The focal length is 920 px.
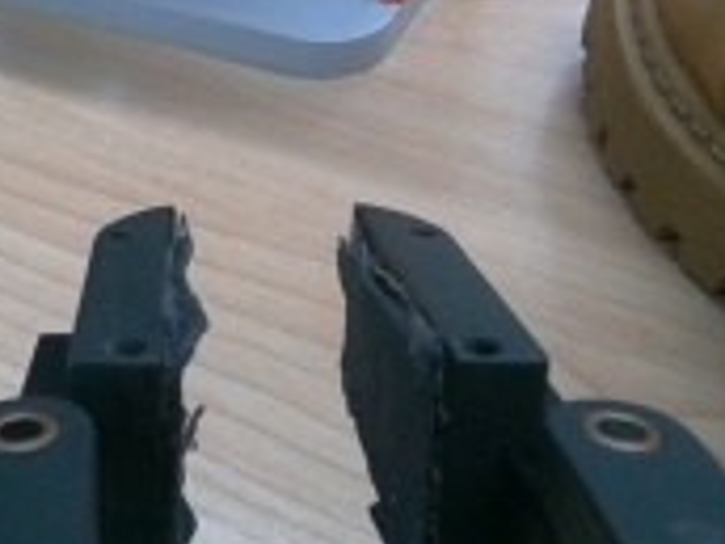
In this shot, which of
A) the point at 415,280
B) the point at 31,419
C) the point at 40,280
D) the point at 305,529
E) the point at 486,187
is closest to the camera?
the point at 31,419

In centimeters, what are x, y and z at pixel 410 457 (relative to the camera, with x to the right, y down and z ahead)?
(0.4, 1.6, 8.5)

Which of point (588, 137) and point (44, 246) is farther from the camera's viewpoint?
point (588, 137)

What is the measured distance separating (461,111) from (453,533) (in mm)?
194

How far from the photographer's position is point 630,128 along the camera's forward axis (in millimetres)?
231

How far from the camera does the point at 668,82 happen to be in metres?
0.222

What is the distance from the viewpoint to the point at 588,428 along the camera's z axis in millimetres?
76

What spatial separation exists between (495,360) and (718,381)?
0.142 meters

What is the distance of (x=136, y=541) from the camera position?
78 mm

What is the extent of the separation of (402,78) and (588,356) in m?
0.106

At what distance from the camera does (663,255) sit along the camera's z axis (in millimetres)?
229

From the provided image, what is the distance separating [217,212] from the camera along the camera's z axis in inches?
8.90

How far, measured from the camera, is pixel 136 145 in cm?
24.2

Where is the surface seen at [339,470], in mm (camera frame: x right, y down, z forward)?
(-5, 38, 179)

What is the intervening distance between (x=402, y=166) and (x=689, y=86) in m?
0.068

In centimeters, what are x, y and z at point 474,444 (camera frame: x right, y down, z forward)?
(0.9, 1.4, 7.9)

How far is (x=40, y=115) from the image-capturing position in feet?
0.812

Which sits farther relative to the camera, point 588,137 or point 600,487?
point 588,137

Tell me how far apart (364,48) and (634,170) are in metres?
0.083

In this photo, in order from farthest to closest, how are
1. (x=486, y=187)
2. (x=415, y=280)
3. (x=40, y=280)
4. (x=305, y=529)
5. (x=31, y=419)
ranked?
(x=486, y=187) → (x=40, y=280) → (x=305, y=529) → (x=415, y=280) → (x=31, y=419)

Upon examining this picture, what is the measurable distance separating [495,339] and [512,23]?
0.775 feet

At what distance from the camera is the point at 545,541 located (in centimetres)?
7.8

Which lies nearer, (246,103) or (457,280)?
(457,280)
